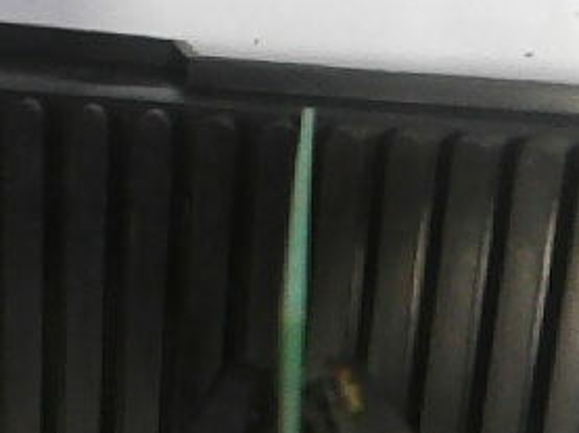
the spot at pixel [168, 95] distance to camera:
157 millimetres.
the spot at pixel [473, 97] distance to camera:
173 millimetres.
the spot at pixel [212, 371] distance to camera:
157 millimetres.
the spot at pixel [485, 206] distance to camera:
150 millimetres.
the spot at pixel [573, 132] distance to camera:
153 millimetres.
the spot at pixel [159, 402] distance to camera:
159 millimetres.
